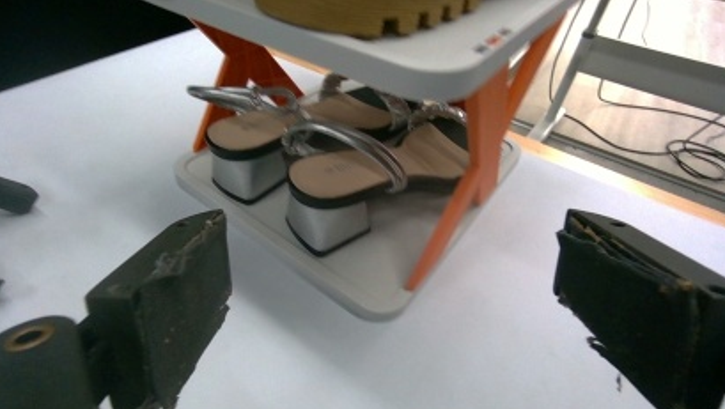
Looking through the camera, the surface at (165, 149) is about 37.2 cm away.
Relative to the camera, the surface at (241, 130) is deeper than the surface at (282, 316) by 4.9 cm.
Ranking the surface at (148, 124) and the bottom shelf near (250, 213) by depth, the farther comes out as the surface at (148, 124).
